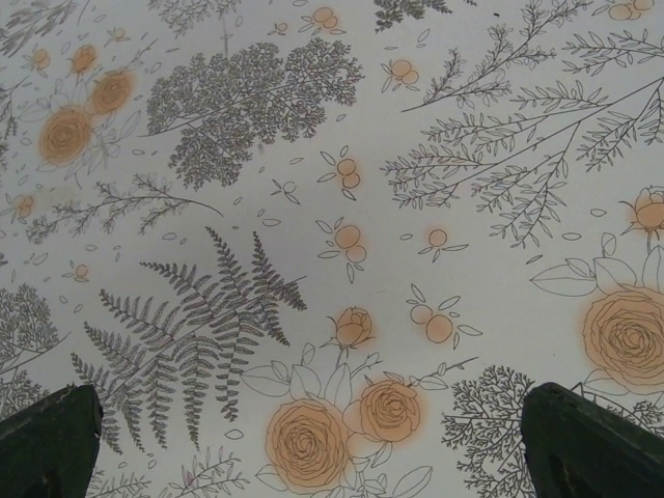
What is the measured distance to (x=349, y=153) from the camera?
234 mm

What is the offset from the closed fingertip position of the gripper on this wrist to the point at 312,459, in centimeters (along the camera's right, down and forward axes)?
(-0.4, 6.1, 10.8)

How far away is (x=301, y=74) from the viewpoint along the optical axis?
0.25 meters

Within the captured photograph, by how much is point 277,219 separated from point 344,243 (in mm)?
38

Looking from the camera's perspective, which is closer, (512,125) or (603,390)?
(603,390)

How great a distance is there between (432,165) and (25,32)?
0.993ft

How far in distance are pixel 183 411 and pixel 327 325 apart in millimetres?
85

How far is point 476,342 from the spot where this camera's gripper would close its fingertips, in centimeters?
12.7

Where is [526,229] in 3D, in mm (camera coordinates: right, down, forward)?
(87, -9, 209)

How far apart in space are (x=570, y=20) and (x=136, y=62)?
0.25m

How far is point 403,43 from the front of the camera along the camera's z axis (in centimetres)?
24.3

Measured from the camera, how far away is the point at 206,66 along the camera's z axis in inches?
10.43

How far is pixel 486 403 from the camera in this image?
19.6 centimetres

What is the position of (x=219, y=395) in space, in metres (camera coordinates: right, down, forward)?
(-0.056, 0.072, 0.218)

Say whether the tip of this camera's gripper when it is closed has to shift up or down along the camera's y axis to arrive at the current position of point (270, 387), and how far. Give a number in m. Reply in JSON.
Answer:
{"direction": "down", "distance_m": 0.032}

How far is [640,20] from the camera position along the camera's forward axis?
22.1 centimetres

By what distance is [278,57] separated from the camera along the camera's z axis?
0.26 metres

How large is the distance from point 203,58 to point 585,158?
21.4 centimetres

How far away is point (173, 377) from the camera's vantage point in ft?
0.73

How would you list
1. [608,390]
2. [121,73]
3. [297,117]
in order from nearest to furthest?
[608,390]
[297,117]
[121,73]

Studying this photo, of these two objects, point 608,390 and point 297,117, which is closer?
point 608,390

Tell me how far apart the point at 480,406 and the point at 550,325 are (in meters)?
0.05

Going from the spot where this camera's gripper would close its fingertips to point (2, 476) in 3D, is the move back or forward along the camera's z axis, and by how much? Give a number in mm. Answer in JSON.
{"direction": "back", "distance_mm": 32}

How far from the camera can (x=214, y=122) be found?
0.835 feet

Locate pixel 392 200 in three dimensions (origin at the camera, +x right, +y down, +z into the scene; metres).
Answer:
(0.029, -0.024, 0.224)

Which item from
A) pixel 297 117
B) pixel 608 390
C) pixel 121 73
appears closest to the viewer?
pixel 608 390

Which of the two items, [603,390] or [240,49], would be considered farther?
[240,49]
